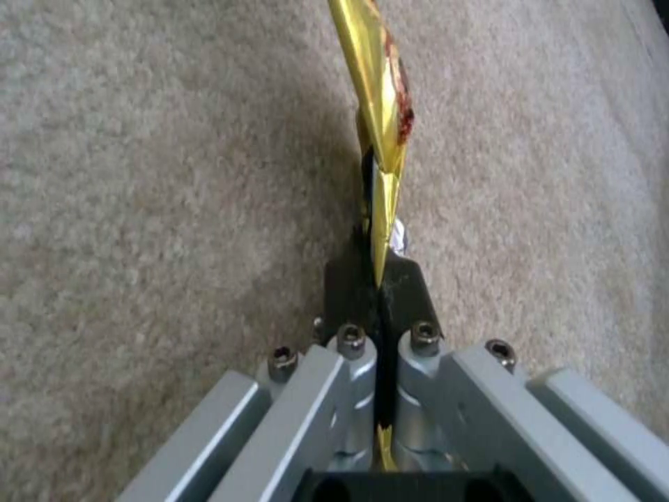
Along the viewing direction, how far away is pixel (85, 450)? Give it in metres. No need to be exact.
0.08
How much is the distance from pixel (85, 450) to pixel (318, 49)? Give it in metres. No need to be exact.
0.13
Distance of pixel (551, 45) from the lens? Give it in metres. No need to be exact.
0.34
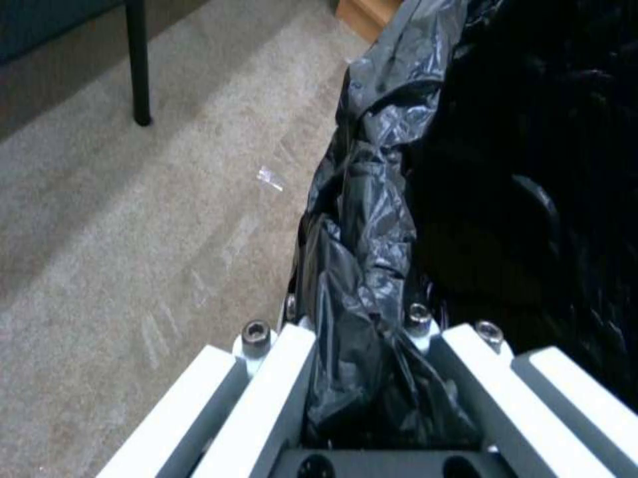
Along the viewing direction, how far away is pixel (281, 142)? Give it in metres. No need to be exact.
0.65
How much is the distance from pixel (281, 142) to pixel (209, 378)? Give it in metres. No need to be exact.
0.60
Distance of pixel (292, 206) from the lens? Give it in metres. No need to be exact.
0.60
